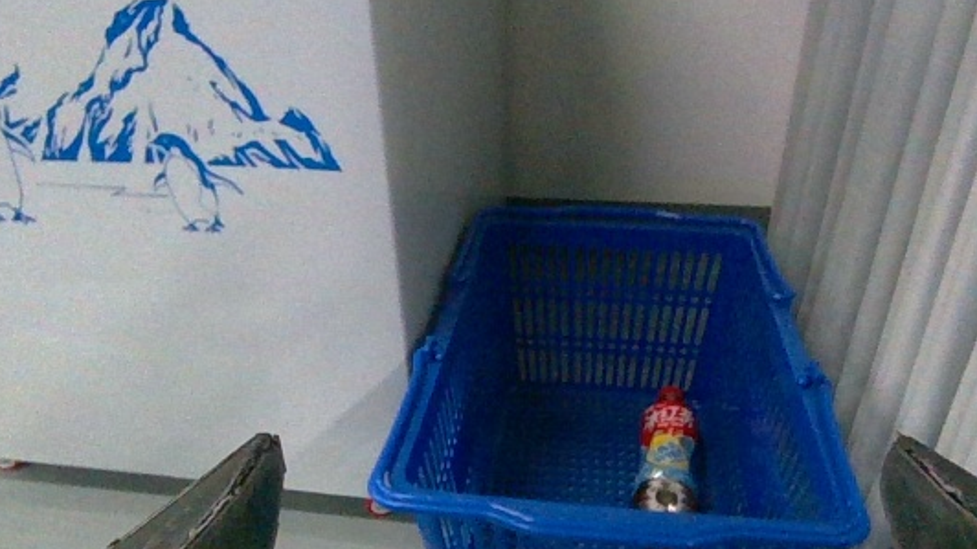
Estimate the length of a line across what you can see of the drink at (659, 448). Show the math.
Real size ≈ 5.4 cm
Opposite edges: (641, 448), (692, 449)
Size in the image = √((692 − 641)² + (449 − 448)²) = 51 px
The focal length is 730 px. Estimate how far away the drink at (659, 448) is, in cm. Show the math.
Depth = focal length × real size ÷ size in the image = 730 × 5.4 ÷ 51 = 77.3 cm
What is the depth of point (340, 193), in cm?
55.7
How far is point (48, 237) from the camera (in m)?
0.607
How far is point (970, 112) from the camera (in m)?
0.497
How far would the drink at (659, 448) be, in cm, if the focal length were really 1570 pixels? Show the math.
Depth = focal length × real size ÷ size in the image = 1570 × 5.4 ÷ 51 = 166.2 cm
